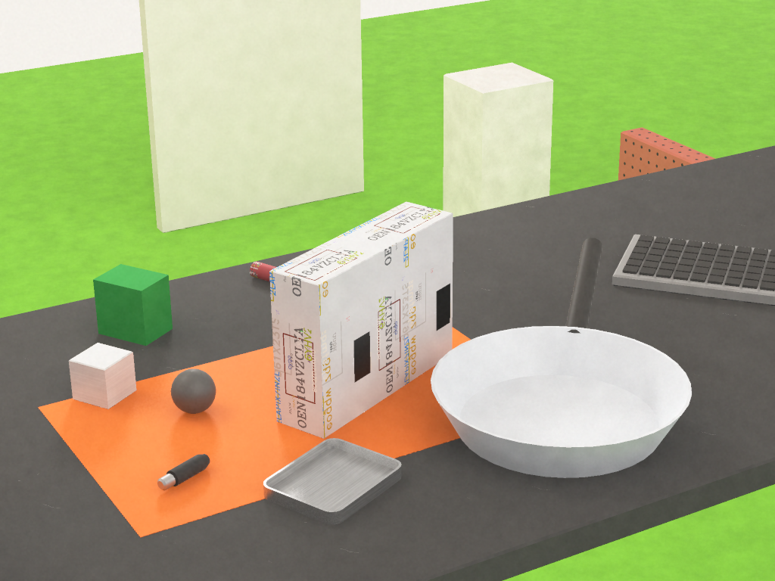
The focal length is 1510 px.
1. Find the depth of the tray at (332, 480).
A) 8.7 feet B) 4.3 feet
B) 4.3 feet
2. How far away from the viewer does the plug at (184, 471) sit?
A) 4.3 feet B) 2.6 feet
A) 4.3 feet
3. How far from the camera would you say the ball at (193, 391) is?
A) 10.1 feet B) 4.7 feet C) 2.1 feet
B) 4.7 feet
